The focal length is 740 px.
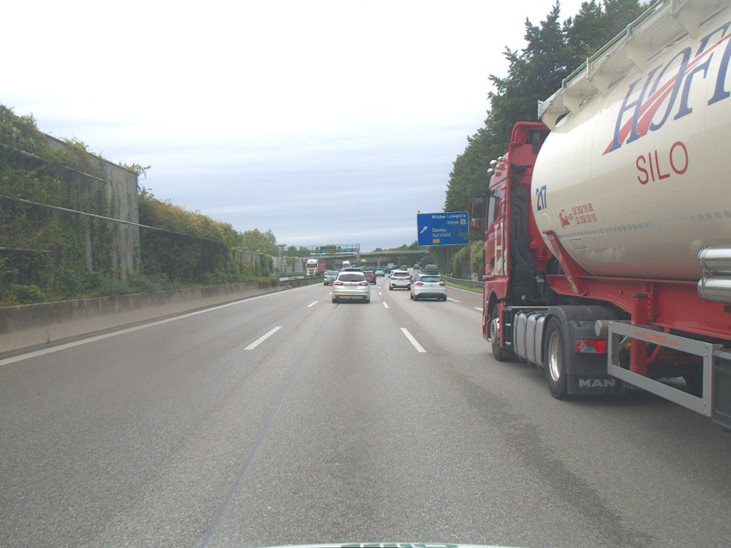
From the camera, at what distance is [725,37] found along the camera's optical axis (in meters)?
5.33

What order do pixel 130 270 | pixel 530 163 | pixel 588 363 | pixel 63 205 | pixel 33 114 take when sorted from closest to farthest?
1. pixel 588 363
2. pixel 530 163
3. pixel 33 114
4. pixel 63 205
5. pixel 130 270

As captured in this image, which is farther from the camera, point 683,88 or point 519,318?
point 519,318

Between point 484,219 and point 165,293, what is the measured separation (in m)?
14.6

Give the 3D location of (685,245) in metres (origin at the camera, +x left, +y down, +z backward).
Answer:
(-2.75, -0.24, -6.36)

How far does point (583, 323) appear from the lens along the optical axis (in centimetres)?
820

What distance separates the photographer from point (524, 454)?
6.27 meters

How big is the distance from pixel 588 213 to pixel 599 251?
538mm

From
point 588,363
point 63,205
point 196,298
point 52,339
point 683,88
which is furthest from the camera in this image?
point 196,298

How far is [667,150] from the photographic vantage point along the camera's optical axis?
598 centimetres

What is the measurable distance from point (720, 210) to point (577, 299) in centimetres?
638

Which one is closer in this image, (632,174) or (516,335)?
(632,174)

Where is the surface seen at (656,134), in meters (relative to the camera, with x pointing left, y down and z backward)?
(-2.44, -1.11, -6.20)

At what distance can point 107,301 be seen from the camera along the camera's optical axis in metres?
19.0

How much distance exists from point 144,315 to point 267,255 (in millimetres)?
34438

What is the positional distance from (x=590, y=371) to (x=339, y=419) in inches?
110

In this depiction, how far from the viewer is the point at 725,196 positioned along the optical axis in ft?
17.4

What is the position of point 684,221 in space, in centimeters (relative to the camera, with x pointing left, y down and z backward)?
(-263, -41, -609)

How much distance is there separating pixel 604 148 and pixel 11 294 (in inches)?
488

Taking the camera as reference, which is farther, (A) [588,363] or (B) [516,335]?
(B) [516,335]

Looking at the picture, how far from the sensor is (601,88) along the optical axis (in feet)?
26.8

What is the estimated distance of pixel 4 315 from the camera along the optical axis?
13.3 meters

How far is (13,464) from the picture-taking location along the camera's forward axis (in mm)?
5934
